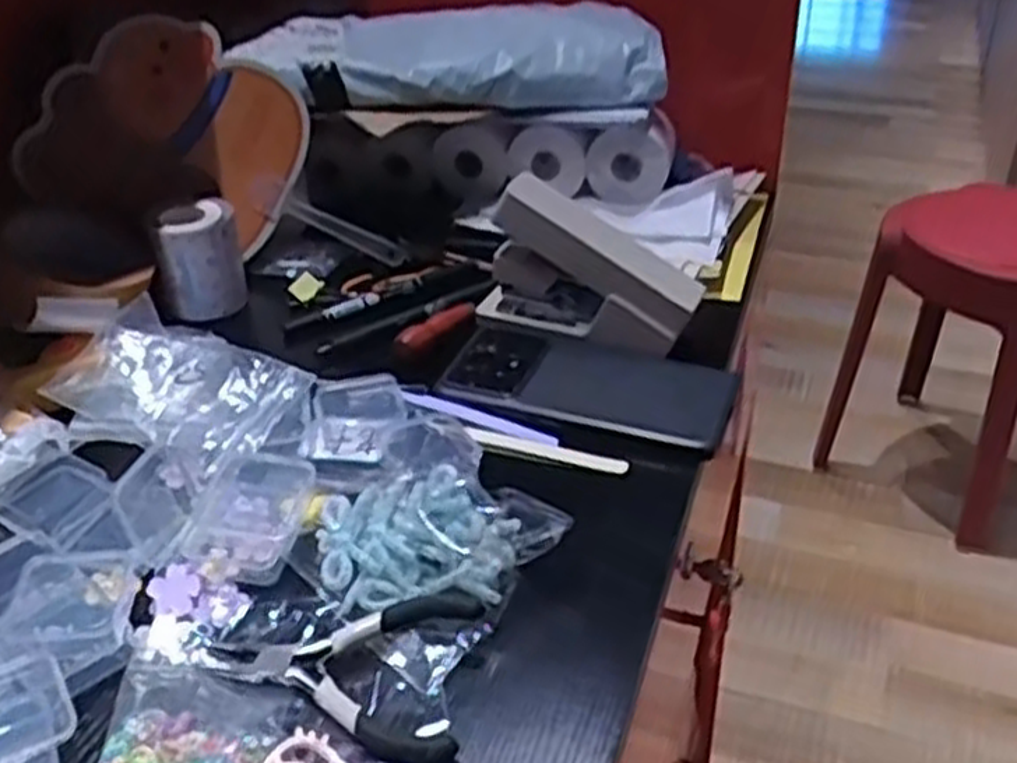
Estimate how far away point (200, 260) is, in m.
0.630
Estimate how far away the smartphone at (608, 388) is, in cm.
58.0
